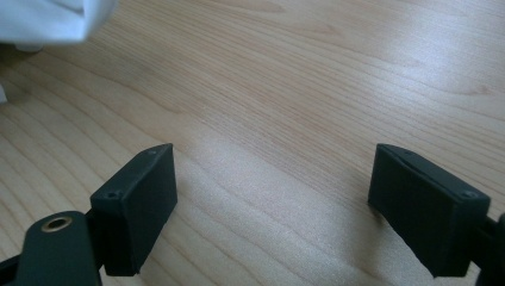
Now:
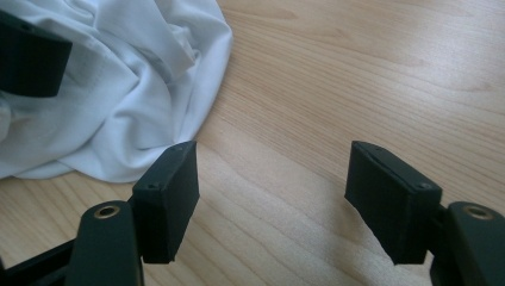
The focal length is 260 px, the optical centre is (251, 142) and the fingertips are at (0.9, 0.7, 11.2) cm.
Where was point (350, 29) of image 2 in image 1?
[342, 25]
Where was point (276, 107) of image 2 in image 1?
[263, 110]
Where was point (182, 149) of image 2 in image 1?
[156, 153]
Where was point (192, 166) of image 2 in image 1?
[167, 170]
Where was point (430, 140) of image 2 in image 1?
[428, 147]
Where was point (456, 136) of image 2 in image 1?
[455, 143]
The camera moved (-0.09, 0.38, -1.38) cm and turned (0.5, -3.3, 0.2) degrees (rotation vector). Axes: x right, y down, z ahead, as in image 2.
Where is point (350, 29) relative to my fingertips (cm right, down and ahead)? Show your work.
Same point in image 1: (342, 25)
Lens distortion: small
Without the rotation = (342, 25) rotated by (-0.5, 3.3, -0.2) degrees = (358, 25)
Disparity in x = 358 − 350 = 8 px, too small to triangulate
Depth ≈ 16.3 cm
Right of the camera = (x − centre x) × depth ÷ focal length = (350 − 251) × 16.3 ÷ 260 = 6.2 cm
Down from the camera = (y − centre y) × depth ÷ focal length = (29 − 142) × 16.3 ÷ 260 = -7.1 cm
From the fingertips = (right, down, depth) − fingertips = (6.2, -7.1, 16.3) − (0.9, 0.7, 11.2) = (5.3, -7.8, 5.1) cm
Would closing now pinch that exact spot? no
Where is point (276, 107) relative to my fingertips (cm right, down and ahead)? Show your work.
Same point in image 1: (263, 110)
Lens distortion: small
Without the rotation = (263, 110) rotated by (-0.5, 3.3, -0.2) degrees = (278, 112)
Disparity in y = 112 − 107 = 5 px, too small to triangulate
Depth ≈ 13.6 cm
Right of the camera = (x − centre x) × depth ÷ focal length = (276 − 251) × 13.6 ÷ 260 = 1.3 cm
Down from the camera = (y − centre y) × depth ÷ focal length = (107 − 142) × 13.6 ÷ 260 = -1.8 cm
From the fingertips = (right, down, depth) − fingertips = (1.3, -1.8, 13.6) − (0.9, 0.7, 11.2) = (0.4, -2.5, 2.4) cm
Would closing now pinch that exact spot? no
